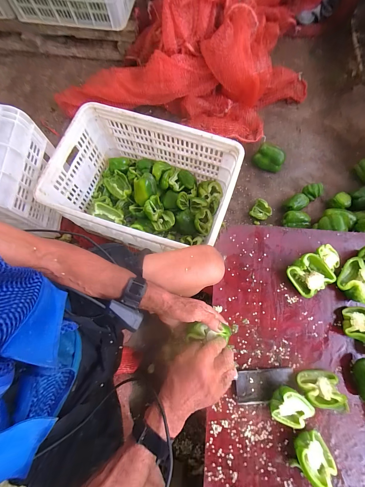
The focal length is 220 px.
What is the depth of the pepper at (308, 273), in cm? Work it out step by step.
Opposite edges: (298, 258), (322, 289)
True size ≈ 9.2 cm
Apparent size = √((322 - 298)² + (289 - 258)²) = 39 px
Depth = focal length × true size / apparent size = 220 × 9.2 / 39 = 51.9 cm
